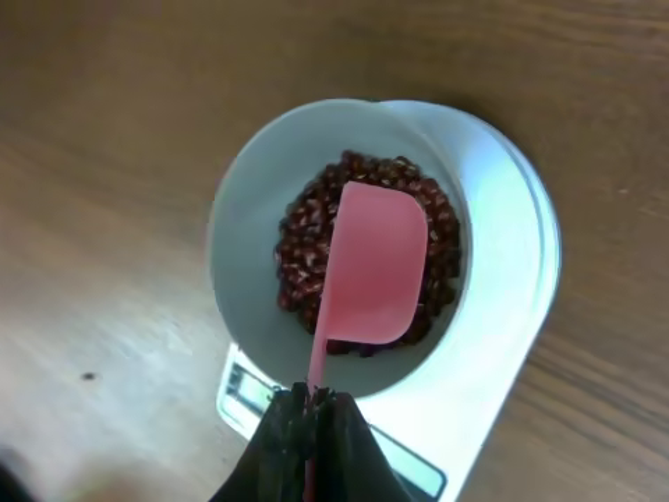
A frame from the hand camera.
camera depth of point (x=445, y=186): 18.9 cm.
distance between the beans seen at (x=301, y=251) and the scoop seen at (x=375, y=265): 11.3 cm.
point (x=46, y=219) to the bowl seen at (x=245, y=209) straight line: 31.9 cm.
